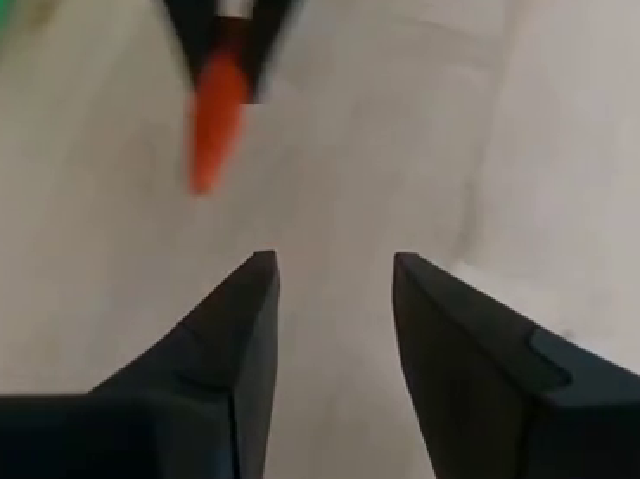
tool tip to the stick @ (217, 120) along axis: 2.7 cm
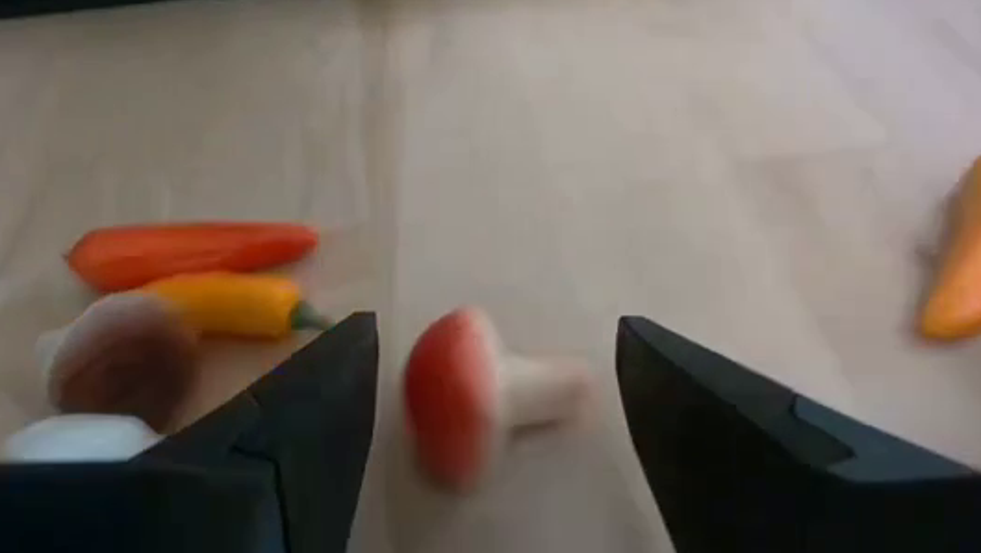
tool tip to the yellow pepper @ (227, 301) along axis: 1.4 cm
